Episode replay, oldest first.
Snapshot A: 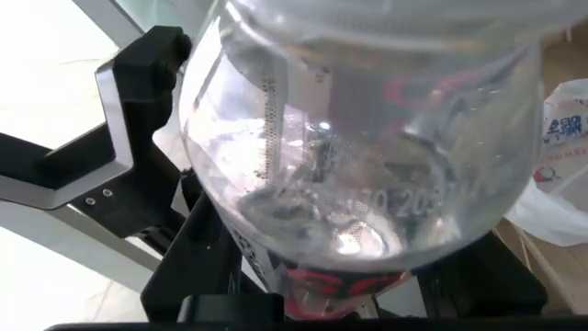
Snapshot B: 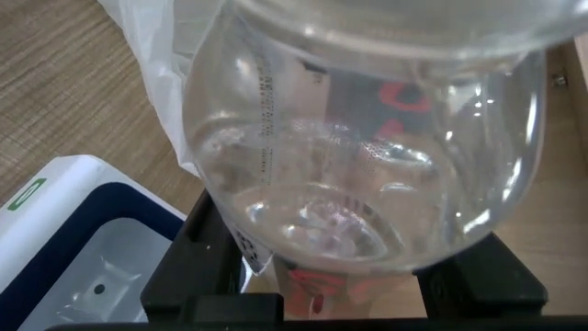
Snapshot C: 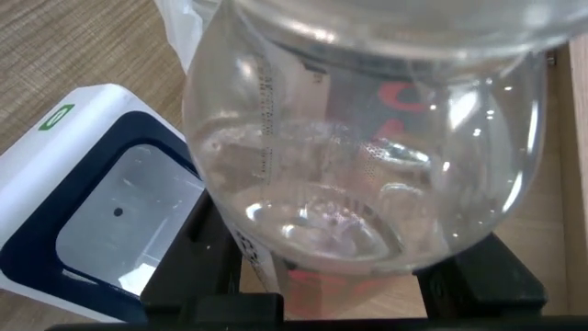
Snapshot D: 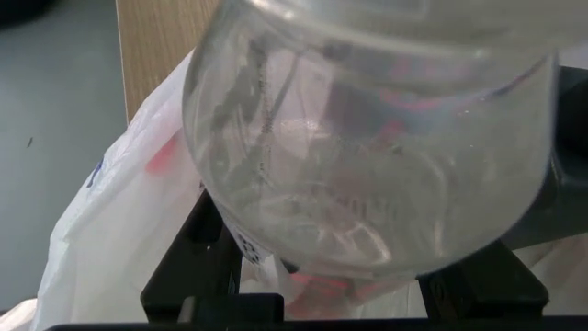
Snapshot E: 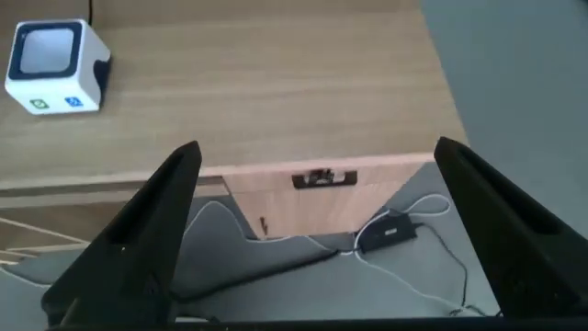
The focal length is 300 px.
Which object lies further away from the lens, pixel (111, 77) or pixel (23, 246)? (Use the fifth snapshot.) pixel (23, 246)
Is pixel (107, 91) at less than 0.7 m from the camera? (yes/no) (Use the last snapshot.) yes
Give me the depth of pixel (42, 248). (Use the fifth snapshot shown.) 0.917 m
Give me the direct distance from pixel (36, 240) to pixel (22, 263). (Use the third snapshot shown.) 0.012 m
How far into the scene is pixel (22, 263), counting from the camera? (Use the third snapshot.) 0.147 m
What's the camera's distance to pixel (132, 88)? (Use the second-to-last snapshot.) 0.209 m
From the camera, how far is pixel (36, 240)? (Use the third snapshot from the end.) 0.150 m
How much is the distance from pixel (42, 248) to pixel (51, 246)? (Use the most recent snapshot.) 0.038 m
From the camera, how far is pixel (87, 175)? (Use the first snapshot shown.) 0.273 m
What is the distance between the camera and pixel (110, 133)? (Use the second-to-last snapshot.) 1.009 m
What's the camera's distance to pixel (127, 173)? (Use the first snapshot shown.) 0.265 m
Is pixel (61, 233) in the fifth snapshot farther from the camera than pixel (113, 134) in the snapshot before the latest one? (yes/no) no
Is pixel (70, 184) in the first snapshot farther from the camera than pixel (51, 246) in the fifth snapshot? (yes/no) no
